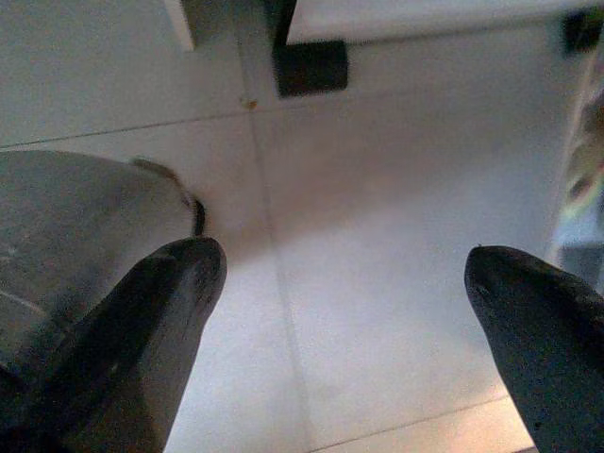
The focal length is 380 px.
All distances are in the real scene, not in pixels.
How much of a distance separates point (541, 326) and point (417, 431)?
79.9 cm

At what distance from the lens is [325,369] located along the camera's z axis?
67.7cm

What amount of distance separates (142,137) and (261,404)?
0.483 meters

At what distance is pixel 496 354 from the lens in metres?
0.089

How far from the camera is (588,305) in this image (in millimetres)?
66

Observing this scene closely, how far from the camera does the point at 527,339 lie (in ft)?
0.250

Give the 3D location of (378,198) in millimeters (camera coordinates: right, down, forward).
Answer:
(135, -40, 665)

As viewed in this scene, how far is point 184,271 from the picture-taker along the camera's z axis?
3.04 inches

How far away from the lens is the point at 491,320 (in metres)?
0.090

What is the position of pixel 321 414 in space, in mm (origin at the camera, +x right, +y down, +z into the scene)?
(36, 352, 694)

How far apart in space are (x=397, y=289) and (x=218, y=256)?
2.094 feet

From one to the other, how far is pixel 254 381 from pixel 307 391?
3.82 inches

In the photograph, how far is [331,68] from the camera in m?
0.601

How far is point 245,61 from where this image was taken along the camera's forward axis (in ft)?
1.923

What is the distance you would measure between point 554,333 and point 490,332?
0.96 inches

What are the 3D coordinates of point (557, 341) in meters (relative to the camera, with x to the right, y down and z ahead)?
(0.045, 0.021, 0.067)

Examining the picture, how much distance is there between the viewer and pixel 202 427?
0.647 meters

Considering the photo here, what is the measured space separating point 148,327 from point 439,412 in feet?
2.718
